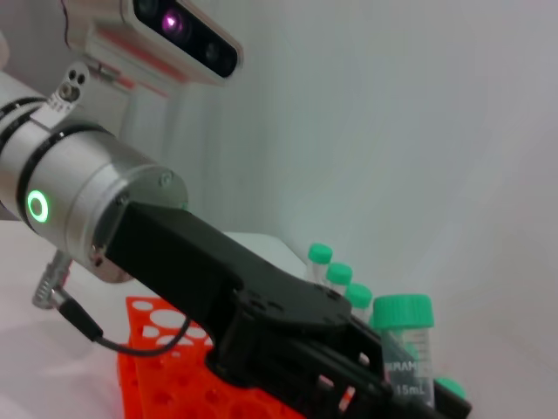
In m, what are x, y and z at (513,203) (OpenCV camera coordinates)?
(0.199, -0.006, 0.464)

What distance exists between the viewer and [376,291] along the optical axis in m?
0.609

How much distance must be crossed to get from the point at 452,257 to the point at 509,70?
18.0 cm

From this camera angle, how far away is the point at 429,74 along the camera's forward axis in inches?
21.55

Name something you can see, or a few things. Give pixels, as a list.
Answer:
- tube (405, 350)

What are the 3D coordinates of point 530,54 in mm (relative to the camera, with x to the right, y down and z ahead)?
(209, -133, 453)

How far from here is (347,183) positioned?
2.148 feet

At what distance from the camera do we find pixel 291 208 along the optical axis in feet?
2.492

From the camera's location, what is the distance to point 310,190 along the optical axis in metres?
0.721

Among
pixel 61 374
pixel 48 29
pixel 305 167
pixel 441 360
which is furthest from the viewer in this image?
pixel 48 29

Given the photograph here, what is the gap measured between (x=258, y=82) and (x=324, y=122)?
0.196 meters

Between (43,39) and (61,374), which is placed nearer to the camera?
(61,374)

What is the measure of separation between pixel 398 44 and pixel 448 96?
10.0 centimetres

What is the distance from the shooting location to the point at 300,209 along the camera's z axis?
741 millimetres

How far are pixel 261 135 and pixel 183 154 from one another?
1.070ft

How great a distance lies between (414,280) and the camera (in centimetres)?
55.9

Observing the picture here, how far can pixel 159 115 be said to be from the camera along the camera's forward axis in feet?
3.940

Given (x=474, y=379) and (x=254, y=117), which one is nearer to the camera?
(x=474, y=379)
